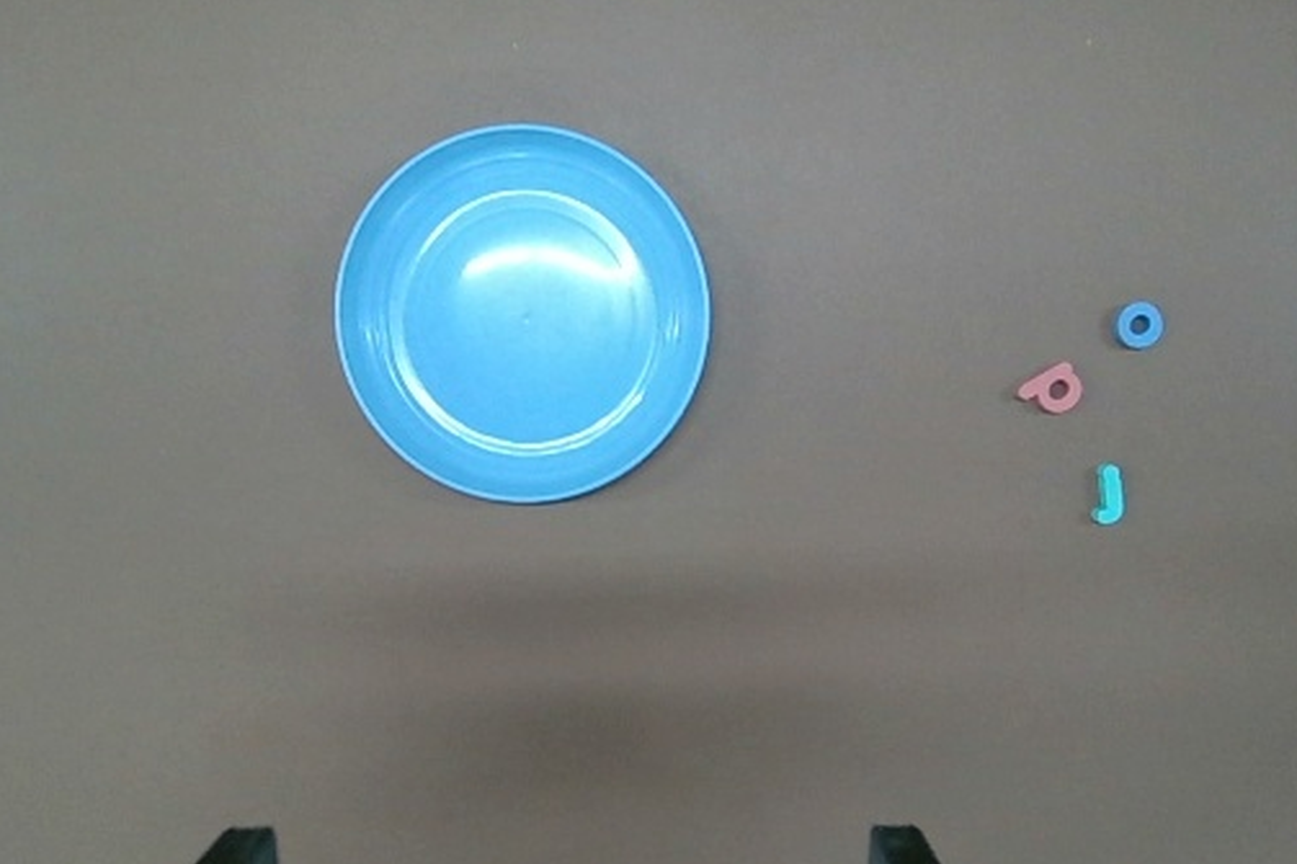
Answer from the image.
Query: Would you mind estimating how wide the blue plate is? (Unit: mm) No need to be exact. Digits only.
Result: 198
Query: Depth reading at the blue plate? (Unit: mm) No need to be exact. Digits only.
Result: 547
